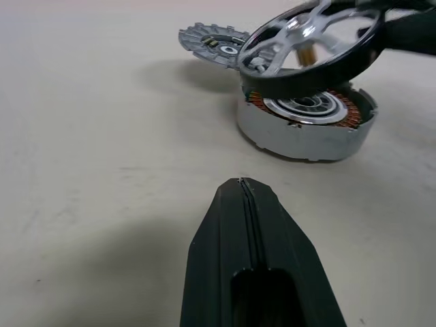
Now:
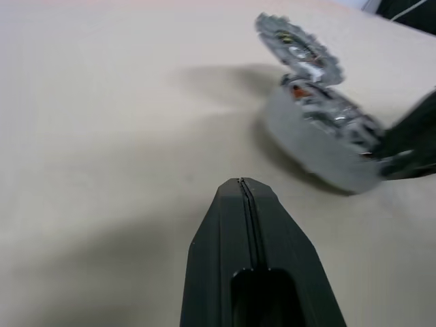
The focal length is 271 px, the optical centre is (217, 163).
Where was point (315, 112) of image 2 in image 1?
moved
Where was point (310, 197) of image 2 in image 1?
[371, 190]
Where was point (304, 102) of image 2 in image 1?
moved
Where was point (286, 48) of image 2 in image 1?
moved
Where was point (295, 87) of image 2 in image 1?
moved
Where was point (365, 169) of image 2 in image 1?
moved
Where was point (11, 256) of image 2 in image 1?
[84, 250]
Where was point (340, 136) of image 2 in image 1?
moved
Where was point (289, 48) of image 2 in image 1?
moved
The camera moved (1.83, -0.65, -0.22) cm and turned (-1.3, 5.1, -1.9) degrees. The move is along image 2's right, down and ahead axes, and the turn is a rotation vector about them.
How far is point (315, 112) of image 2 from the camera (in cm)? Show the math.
Match in image 1: it moved, so can't triangulate
Estimated depth ≈ 15.9 cm
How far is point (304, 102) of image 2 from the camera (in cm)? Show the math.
Match in image 1: it moved, so can't triangulate
Estimated depth ≈ 16.2 cm
